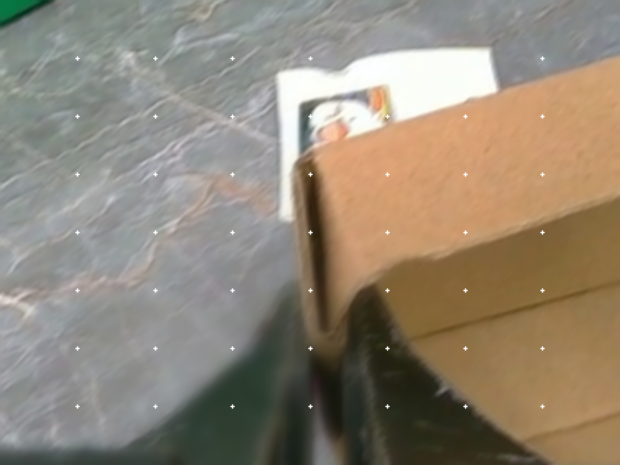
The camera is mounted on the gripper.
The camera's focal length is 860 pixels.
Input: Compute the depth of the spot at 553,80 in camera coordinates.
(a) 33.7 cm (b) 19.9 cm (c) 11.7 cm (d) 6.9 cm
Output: c
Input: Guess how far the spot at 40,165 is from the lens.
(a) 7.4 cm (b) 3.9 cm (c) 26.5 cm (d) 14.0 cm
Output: c
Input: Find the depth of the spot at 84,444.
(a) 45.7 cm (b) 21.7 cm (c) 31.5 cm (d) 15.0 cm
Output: b
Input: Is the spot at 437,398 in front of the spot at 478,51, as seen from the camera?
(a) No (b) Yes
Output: b
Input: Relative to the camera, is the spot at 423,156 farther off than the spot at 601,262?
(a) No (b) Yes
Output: a
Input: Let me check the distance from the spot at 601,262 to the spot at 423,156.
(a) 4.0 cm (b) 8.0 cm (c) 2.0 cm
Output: b
